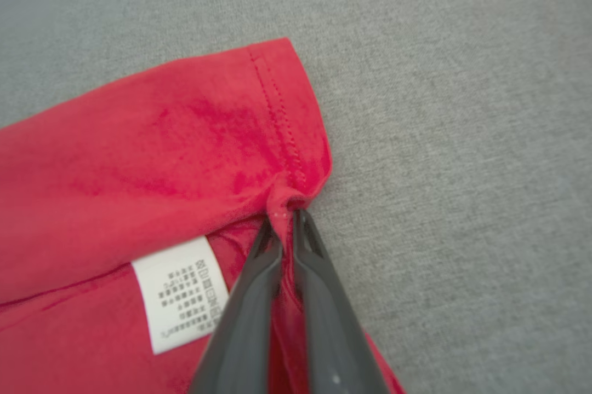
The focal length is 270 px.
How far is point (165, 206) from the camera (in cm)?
9.8
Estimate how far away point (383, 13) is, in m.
0.132
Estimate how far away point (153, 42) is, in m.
0.143
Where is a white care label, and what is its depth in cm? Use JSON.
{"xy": [180, 295], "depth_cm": 8.6}
